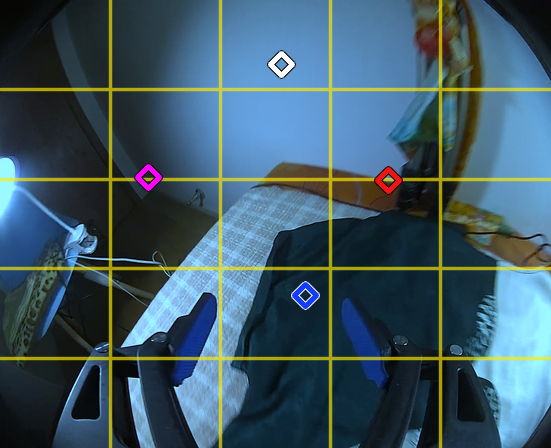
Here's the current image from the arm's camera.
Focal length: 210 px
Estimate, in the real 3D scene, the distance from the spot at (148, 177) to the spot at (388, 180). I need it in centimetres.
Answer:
121.6
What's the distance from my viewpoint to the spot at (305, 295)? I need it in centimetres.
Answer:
21.4
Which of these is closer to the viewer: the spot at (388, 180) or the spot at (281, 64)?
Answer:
spot at (281, 64)
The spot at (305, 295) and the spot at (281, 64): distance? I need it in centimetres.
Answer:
32.5
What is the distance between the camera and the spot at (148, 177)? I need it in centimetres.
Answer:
103.3
